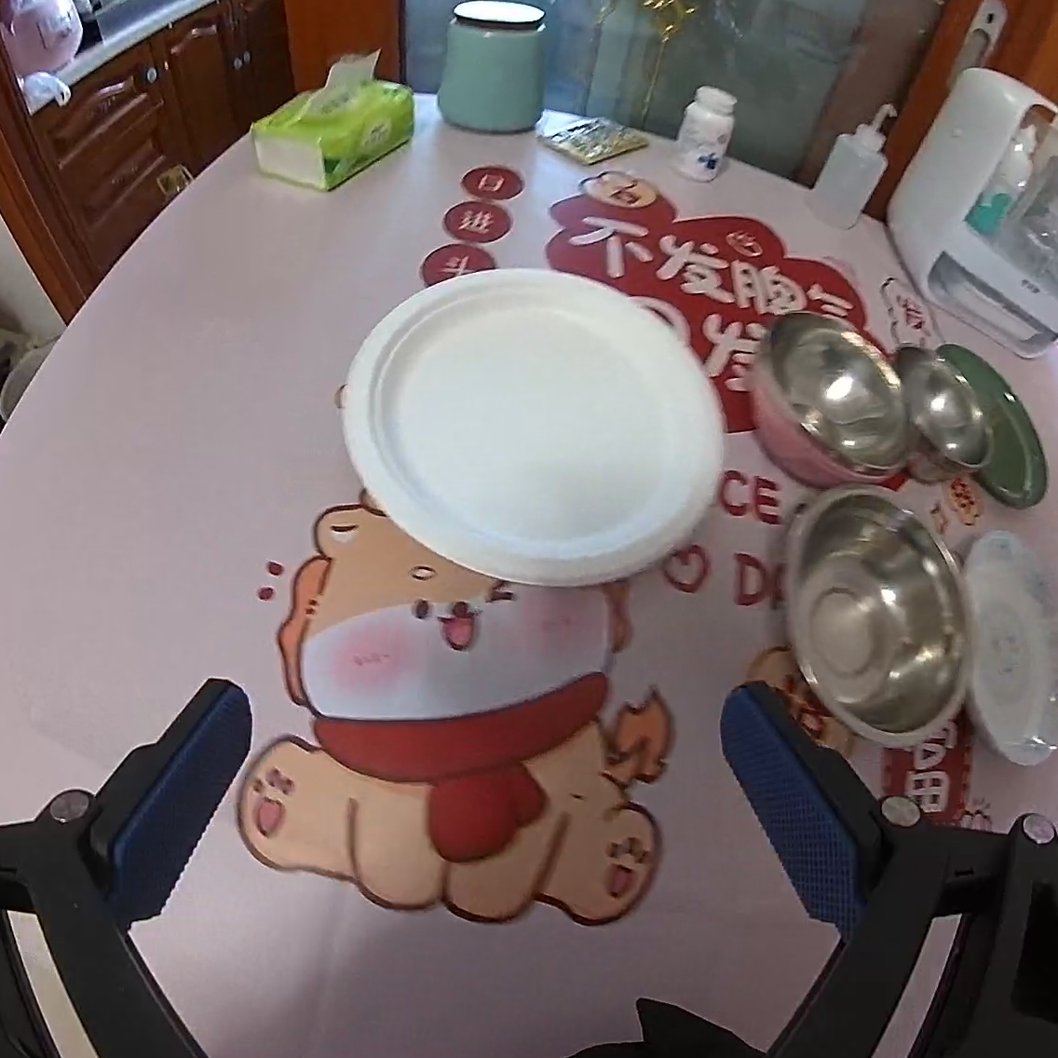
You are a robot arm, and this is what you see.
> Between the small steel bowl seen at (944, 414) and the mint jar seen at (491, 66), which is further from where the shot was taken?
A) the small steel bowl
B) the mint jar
B
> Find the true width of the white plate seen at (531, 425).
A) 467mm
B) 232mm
B
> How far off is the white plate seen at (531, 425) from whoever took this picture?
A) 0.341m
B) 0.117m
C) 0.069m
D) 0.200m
A
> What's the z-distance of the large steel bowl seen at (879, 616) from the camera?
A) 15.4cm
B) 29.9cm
B
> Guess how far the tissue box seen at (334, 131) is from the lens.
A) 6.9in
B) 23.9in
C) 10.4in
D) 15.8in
D
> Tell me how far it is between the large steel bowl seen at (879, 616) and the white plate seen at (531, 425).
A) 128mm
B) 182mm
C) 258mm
C
